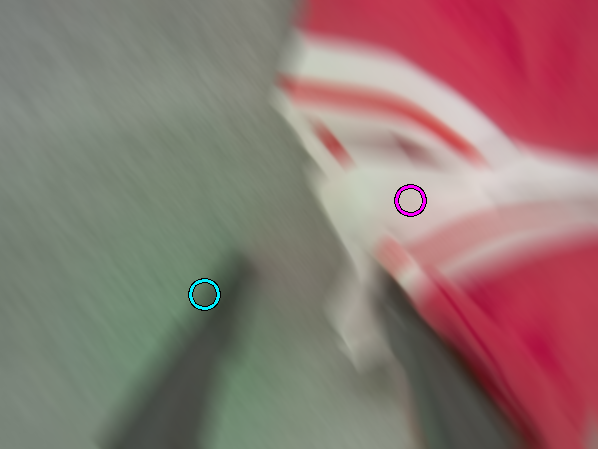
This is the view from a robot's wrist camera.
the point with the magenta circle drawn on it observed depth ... 3 inches
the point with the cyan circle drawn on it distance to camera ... 4 inches
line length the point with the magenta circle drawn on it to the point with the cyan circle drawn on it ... 3 inches
